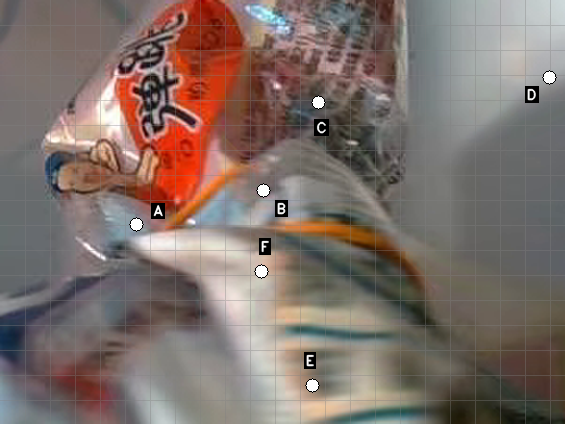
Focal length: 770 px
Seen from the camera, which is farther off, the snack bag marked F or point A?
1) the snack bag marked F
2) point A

2

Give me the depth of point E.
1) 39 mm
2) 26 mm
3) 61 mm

3

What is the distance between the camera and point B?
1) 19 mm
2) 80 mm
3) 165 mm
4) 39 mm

2

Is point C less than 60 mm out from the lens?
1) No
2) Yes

1

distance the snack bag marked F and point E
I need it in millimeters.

11 mm

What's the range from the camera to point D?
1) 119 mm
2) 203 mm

2

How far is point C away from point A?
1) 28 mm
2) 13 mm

1

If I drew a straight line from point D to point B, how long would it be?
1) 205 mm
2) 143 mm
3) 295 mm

2

